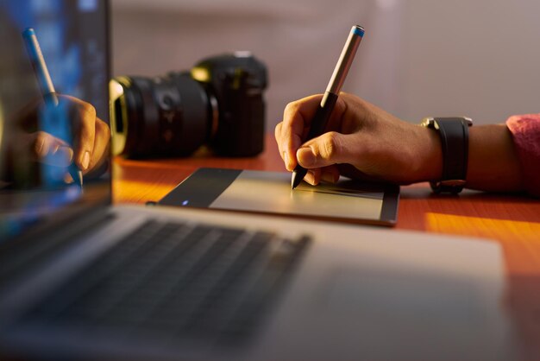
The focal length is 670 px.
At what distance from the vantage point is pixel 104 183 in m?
0.55

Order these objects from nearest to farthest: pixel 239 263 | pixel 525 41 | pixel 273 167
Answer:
pixel 239 263
pixel 273 167
pixel 525 41

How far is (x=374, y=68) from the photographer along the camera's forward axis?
176 centimetres

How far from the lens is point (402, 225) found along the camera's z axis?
644 mm

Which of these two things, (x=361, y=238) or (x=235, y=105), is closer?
(x=361, y=238)

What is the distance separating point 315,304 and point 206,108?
68 cm

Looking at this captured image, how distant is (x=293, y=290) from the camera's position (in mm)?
375

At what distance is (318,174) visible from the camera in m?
0.76

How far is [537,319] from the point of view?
1.35 ft

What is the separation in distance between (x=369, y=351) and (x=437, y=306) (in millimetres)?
78

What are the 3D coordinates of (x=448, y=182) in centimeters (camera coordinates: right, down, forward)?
(21, 0, 79)

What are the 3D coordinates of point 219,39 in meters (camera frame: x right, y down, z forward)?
(-0.13, -0.37, 1.75)

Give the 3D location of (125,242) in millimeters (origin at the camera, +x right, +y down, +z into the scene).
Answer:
(-97, 41, 450)

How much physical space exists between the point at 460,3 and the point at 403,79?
9.2 inches

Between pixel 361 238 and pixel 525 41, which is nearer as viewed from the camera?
pixel 361 238

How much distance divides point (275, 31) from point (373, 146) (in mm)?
1046

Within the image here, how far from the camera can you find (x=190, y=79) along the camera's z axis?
40.1 inches

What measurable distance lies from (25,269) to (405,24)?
149 centimetres

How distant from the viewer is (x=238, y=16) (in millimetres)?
1735

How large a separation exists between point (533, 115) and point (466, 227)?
253mm

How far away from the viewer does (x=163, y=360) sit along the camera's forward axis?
11.4 inches

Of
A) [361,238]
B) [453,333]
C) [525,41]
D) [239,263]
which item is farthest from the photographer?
[525,41]
